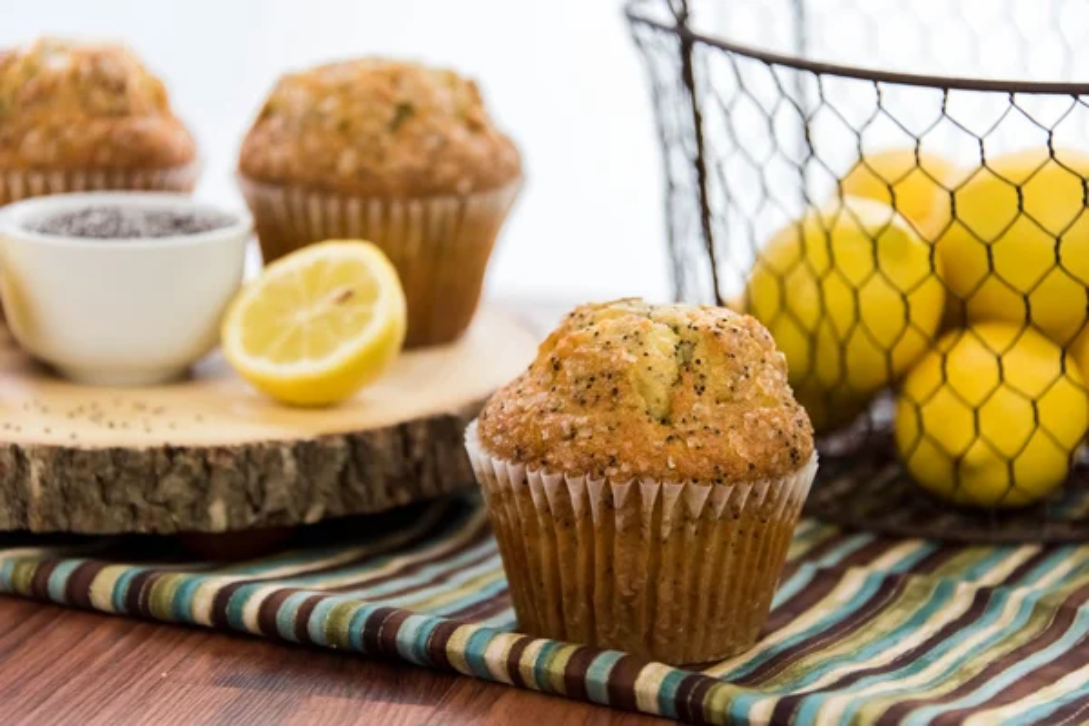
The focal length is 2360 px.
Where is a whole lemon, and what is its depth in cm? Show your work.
Pixel: (846, 304)
Edges: (830, 429), (859, 198)
Apparent span = √((859 − 830)² + (429 − 198)²) = 233 px
Real span ≈ 6.4 cm
Distance = focal length × real span ÷ apparent span = 2360 × 6.4 ÷ 233 = 64.8 cm
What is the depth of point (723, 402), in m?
0.563
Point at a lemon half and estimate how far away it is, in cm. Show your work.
Pixel: (318, 323)
Edges: (235, 367), (398, 280)
Apparent span = √((398 − 235)² + (367 − 280)²) = 185 px
Real span ≈ 5.2 cm
Distance = focal length × real span ÷ apparent span = 2360 × 5.2 ÷ 185 = 66.3 cm
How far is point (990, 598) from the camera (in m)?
0.616
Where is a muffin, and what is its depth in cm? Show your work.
Pixel: (645, 481)
Edges: (630, 652), (667, 307)
Apparent span = √((667 − 630)² + (652 − 307)²) = 347 px
Real span ≈ 8.3 cm
Distance = focal length × real span ÷ apparent span = 2360 × 8.3 ÷ 347 = 56.4 cm
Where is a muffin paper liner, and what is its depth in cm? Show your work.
Pixel: (639, 556)
Edges: (498, 538), (781, 570)
Apparent span = √((781 − 498)² + (570 − 538)²) = 285 px
Real span ≈ 6.9 cm
Distance = focal length × real span ÷ apparent span = 2360 × 6.9 ÷ 285 = 57.1 cm
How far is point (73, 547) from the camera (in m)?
0.640
